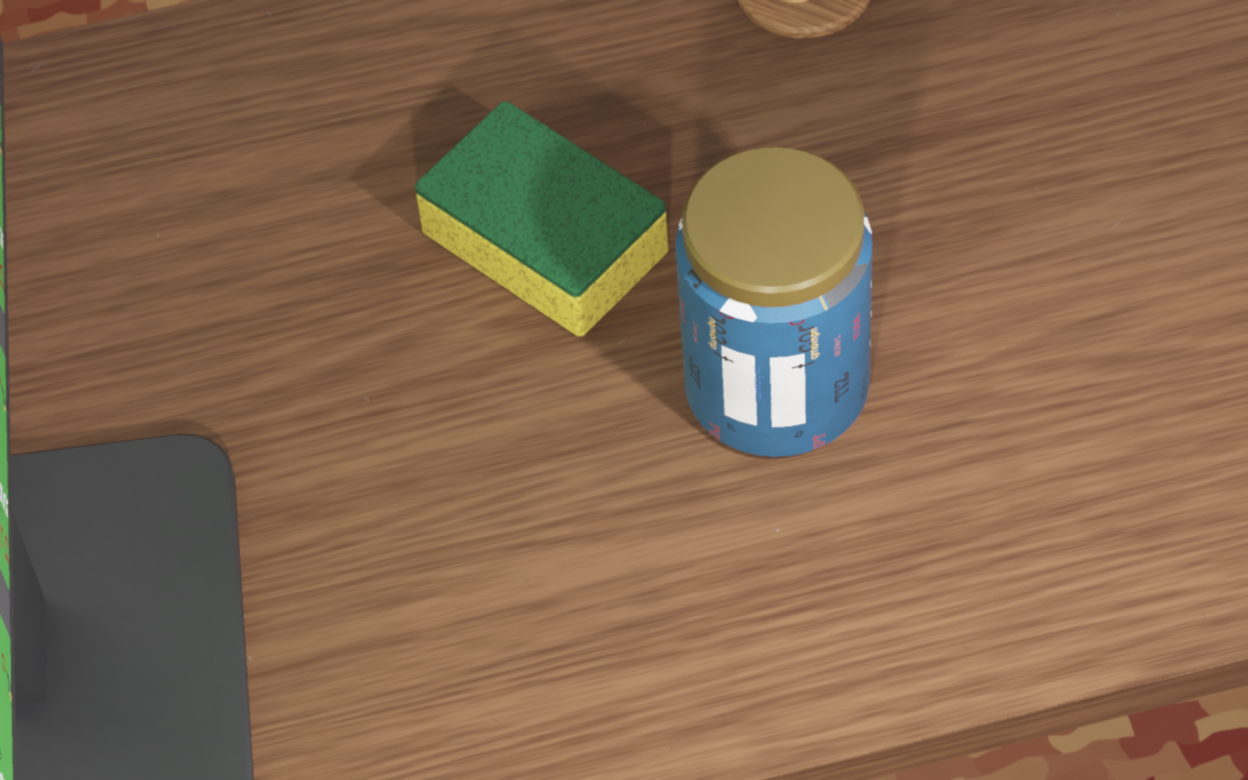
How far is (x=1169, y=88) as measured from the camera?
171.9cm

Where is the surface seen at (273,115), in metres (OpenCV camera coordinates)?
(-0.179, -0.140, 1.739)

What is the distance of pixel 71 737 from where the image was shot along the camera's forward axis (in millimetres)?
1531

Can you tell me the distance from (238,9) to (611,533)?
381mm

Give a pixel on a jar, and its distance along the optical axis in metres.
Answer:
(775, 300), 1.502 metres

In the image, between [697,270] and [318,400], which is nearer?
[697,270]

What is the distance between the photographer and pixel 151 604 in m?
1.568

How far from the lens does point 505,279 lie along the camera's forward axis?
1661 mm

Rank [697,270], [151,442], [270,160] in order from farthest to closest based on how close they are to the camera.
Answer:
1. [270,160]
2. [151,442]
3. [697,270]

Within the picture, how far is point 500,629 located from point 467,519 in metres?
0.062

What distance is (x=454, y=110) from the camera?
173.4 centimetres

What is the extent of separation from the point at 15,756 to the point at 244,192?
41.6 cm

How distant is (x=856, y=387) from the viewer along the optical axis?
1588 mm

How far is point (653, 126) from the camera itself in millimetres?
1722

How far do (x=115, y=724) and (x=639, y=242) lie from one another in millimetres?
342

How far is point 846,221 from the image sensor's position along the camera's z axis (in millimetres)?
1514

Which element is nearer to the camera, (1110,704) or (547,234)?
(1110,704)

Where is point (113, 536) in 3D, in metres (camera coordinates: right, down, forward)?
(-0.238, 0.069, 1.590)
